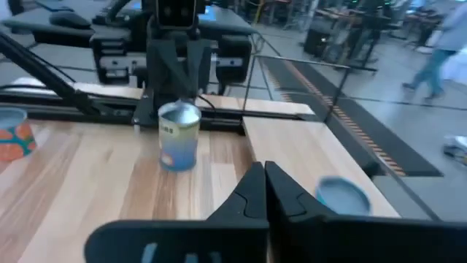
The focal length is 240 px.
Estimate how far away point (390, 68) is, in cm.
424.3
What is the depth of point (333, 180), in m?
0.294
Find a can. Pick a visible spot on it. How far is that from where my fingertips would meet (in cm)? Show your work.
Where the fingertips would meet: at (259, 174), depth ~ 10.9 cm
Can: at (179, 113), depth ~ 36.8 cm
Ahead = object depth - fingertip depth = 36.8 - 10.9 = 25.9 cm
Right of the fingertips ~ -9.9 cm
Down from the fingertips ~ -4.9 cm
Straight-line distance = sqrt(ahead**2 + right**2 + down**2) = sqrt(25.9**2 + (-9.9)**2 + (-4.9)**2) = 28.2 cm
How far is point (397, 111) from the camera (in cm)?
295.2
